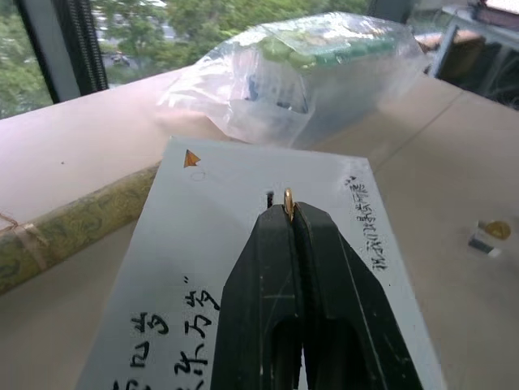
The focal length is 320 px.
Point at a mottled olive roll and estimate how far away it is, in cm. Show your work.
Location: (66, 231)
Endpoints: (65, 205), (88, 245)
Size in pixels = sqrt((88 - 65)**2 + (245 - 205)**2) = 46 px
Real size ~ 3.9 cm
Depth = focal length * real size / size in pixels = 320 * 3.9 / 46 = 27.1 cm
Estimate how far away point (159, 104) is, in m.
0.428
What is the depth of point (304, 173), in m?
0.170
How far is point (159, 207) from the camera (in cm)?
14.3
